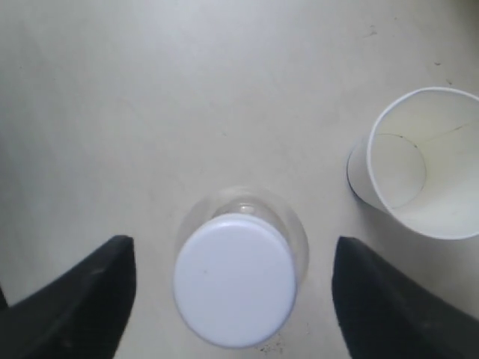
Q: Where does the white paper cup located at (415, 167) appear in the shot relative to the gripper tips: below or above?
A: Above
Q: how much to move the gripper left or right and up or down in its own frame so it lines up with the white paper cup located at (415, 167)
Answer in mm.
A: Right 127 mm; down 22 mm
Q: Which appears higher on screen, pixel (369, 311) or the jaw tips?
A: The jaw tips
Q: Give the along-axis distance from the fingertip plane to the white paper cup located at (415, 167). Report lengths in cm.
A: Around 14.2 cm
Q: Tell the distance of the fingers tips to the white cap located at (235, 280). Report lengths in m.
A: Around 0.008 m
